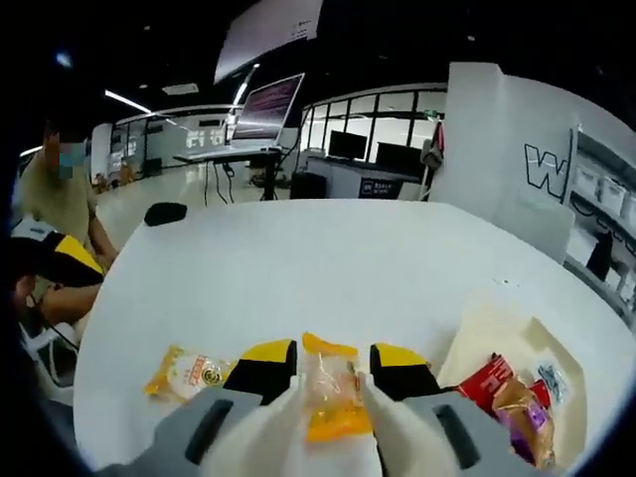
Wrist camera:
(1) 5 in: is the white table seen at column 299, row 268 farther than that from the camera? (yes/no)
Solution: yes
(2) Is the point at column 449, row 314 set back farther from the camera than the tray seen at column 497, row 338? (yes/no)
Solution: yes
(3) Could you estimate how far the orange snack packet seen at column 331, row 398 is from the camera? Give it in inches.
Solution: 3.8 in
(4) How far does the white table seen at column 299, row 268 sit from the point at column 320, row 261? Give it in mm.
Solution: 33 mm
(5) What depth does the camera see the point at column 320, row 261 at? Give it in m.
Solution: 0.276 m
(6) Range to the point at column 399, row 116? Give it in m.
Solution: 3.187 m
